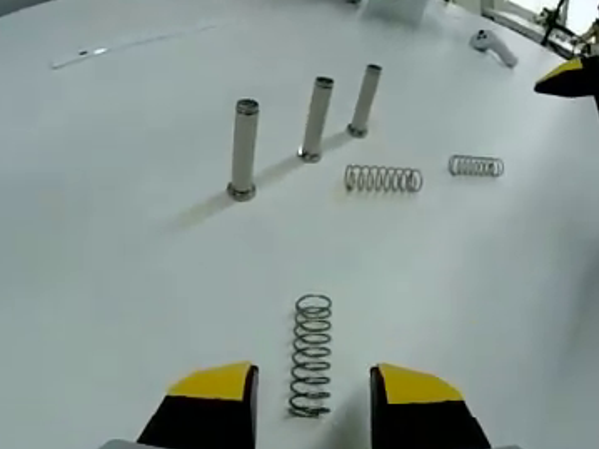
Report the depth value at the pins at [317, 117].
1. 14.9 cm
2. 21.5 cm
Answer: 2
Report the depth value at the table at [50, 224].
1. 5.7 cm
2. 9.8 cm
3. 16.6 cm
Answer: 3
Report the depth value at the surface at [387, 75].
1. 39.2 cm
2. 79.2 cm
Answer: 1
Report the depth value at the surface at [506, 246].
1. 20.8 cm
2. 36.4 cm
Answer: 1
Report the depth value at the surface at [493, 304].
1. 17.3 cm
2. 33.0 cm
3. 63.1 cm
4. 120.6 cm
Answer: 1
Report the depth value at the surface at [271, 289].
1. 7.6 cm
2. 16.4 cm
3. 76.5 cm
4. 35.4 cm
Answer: 2
